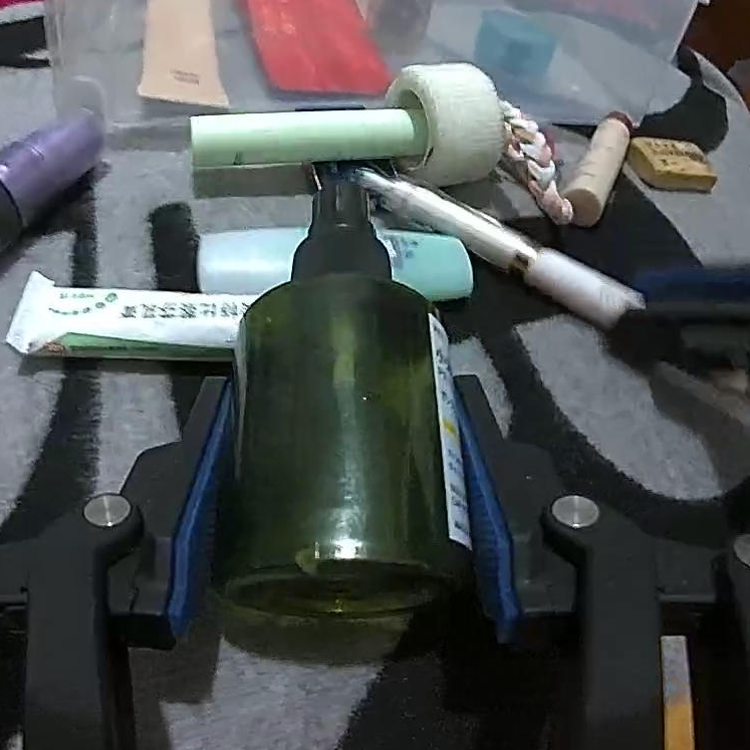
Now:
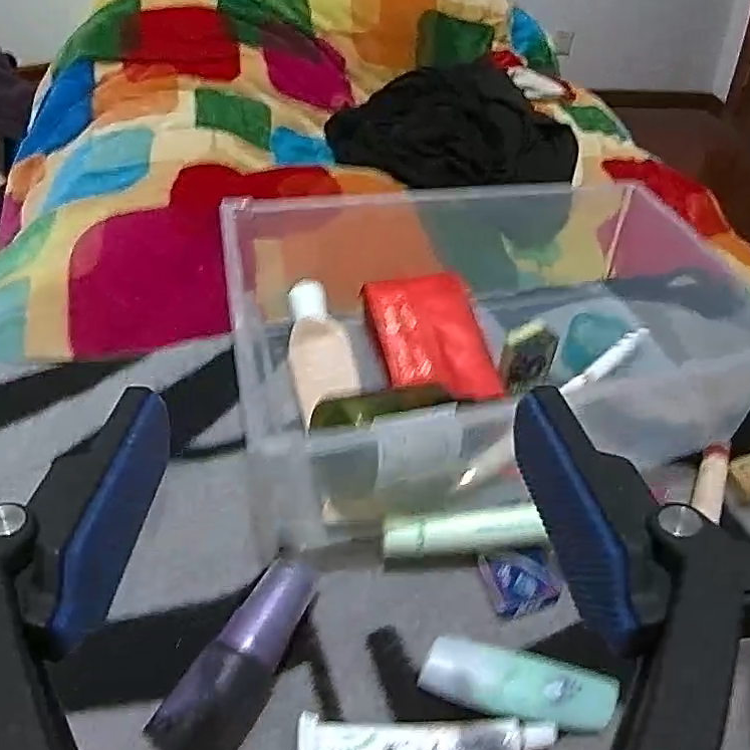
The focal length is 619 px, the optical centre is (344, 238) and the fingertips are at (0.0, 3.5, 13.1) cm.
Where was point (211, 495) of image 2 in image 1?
[31, 94]
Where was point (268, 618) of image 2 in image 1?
[32, 156]
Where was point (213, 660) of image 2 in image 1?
out of view
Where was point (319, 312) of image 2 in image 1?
out of view
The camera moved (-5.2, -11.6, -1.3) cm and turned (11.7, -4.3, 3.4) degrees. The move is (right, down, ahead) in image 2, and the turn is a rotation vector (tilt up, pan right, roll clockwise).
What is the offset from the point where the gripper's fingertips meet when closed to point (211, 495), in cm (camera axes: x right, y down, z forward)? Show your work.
In image 1: (31, 94)
Lens distortion: too large to triangulate
Estimated depth ≈ 24.6 cm
Right of the camera ≈ -5.7 cm
Down from the camera ≈ 11.1 cm
Offset = (right, down, depth) − fingertips = (-5.7, 11.1, 24.6) − (0.0, 3.5, 13.1) = (-5.7, 7.6, 11.5) cm
If I closed now, would that point be between the fingertips? no
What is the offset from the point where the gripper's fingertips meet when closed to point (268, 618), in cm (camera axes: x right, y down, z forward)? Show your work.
In image 1: (32, 156)
Lens distortion: too large to triangulate
Estimated depth ≈ 18.1 cm
Right of the camera ≈ -2.6 cm
Down from the camera ≈ 13.0 cm
Offset = (right, down, depth) − fingertips = (-2.6, 13.0, 18.1) − (0.0, 3.5, 13.1) = (-2.6, 9.5, 5.0) cm
If I closed now, would that point be between the fingertips? no
